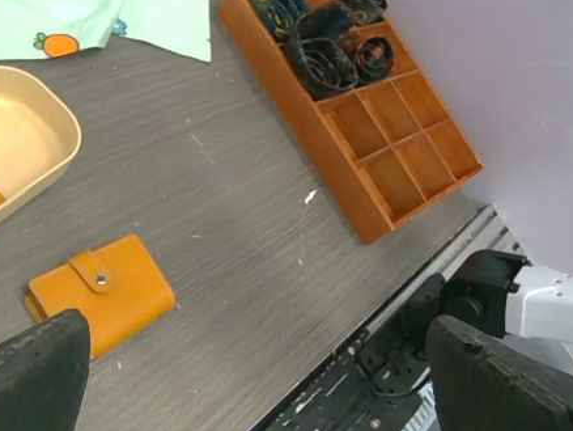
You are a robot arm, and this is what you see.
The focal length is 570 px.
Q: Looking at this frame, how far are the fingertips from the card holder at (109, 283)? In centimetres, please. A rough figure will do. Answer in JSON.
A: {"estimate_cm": 34}
